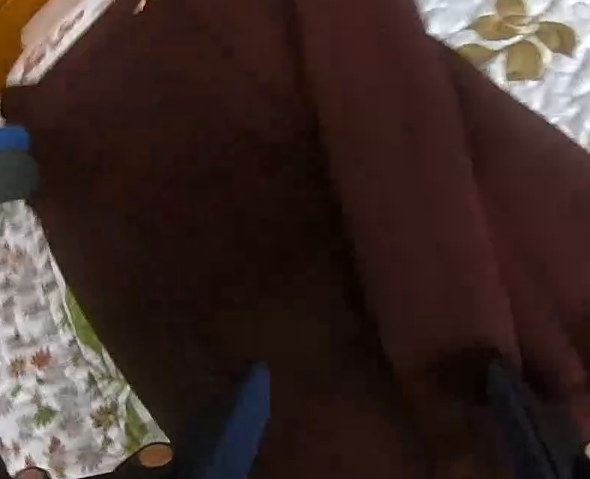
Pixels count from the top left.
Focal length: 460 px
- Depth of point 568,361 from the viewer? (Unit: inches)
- I'd estimate 4.7 in.
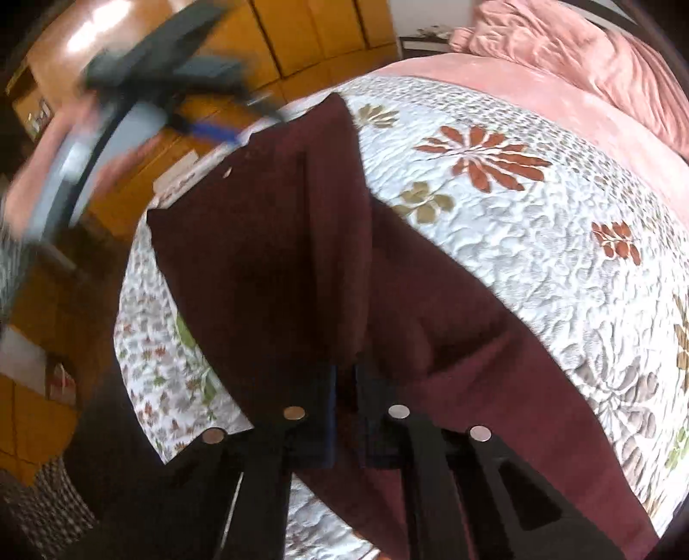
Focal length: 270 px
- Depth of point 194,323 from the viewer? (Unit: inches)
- I'd estimate 8.8 in.
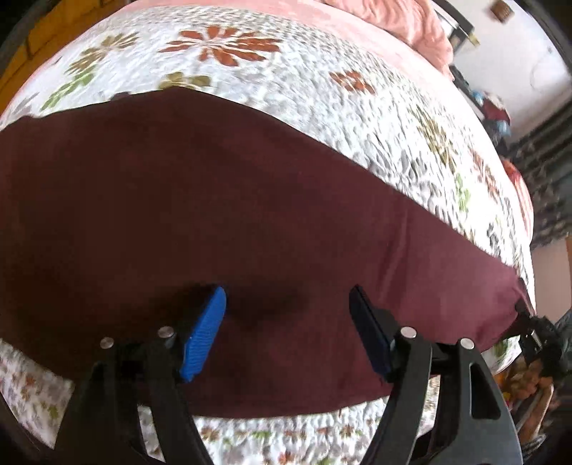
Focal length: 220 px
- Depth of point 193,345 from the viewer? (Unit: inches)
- I'd estimate 2.7 in.
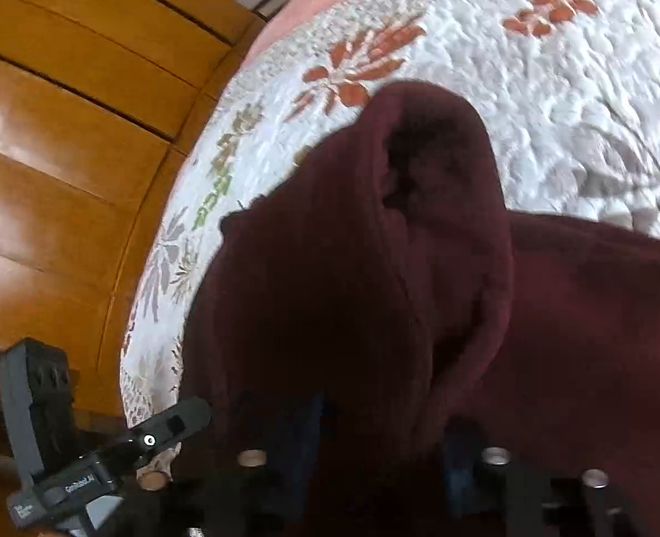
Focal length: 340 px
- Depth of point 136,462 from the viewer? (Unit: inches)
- I'd estimate 5.1 in.
